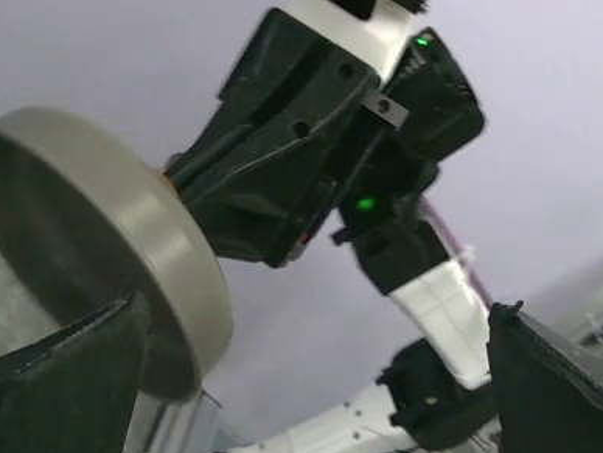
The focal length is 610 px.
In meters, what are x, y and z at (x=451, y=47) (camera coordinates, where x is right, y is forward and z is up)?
(0.191, 0.767, 0.227)

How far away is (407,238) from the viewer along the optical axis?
1.266 feet

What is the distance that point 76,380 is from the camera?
0.112 m

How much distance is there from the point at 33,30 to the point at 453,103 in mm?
623

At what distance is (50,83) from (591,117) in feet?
2.318

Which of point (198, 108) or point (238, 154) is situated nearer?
point (238, 154)

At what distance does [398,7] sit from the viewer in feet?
0.902

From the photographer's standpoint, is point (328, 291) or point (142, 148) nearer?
point (142, 148)

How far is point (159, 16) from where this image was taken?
0.757 meters

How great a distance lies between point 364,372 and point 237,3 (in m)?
0.558

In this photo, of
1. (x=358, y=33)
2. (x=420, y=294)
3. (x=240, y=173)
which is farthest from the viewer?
(x=420, y=294)

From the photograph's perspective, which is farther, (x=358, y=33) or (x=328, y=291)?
(x=328, y=291)

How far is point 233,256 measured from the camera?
27.2 centimetres

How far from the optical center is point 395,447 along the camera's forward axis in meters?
0.562

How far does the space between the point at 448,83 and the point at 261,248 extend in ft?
0.468

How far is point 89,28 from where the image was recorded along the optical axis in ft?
2.514

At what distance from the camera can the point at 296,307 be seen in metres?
0.894

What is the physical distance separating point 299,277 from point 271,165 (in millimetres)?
631

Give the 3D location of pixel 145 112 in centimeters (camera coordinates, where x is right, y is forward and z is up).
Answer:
(-20.0, 80.2, 14.6)

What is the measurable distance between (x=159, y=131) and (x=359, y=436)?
468 millimetres

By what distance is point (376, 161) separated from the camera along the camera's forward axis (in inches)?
14.32

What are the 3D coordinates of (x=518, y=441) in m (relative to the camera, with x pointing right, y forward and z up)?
(0.044, 0.119, -0.043)

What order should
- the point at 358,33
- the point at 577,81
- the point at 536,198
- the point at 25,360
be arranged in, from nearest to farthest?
1. the point at 25,360
2. the point at 358,33
3. the point at 577,81
4. the point at 536,198
